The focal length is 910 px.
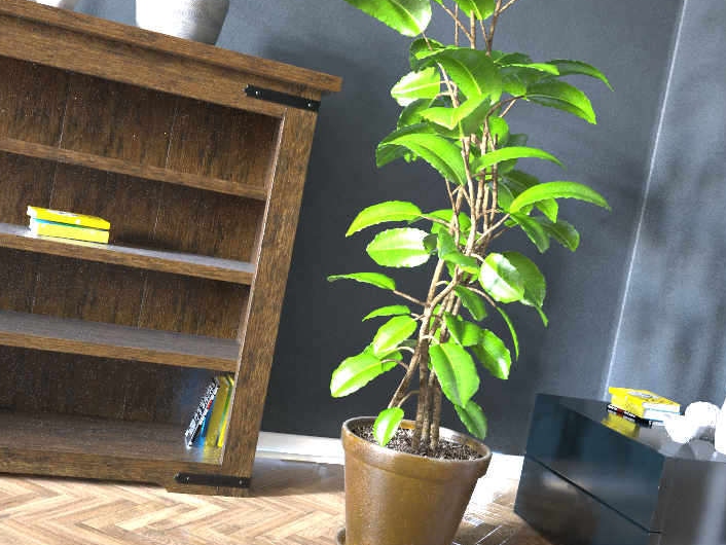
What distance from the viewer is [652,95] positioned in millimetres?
3255

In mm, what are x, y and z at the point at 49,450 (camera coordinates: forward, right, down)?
(2354, -792, 453)

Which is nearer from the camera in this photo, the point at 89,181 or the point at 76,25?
the point at 76,25

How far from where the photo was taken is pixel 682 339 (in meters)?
2.97

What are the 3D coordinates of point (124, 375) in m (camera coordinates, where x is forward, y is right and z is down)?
(2.76, -0.71, 0.31)

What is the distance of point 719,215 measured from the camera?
2895 mm

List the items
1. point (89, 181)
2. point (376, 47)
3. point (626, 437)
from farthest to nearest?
point (376, 47) → point (89, 181) → point (626, 437)

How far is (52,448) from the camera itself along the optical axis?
2.37m

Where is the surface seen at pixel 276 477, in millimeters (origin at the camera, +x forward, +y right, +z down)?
(2758, -260, 618)

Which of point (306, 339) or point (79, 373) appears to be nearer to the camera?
point (79, 373)

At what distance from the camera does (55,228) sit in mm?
2453

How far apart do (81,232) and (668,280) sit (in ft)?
6.25

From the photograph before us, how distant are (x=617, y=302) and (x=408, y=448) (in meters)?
1.41

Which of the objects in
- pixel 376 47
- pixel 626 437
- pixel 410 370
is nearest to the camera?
pixel 410 370

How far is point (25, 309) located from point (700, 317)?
207 centimetres

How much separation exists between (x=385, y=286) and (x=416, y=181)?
1.00 meters

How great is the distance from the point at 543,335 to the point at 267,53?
4.46 ft

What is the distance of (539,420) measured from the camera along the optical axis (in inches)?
108

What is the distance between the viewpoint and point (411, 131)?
2275 mm

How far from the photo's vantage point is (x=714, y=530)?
2231 millimetres

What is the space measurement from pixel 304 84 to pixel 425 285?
0.92m

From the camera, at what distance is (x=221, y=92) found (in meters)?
2.38

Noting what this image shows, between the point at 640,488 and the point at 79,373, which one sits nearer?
the point at 640,488
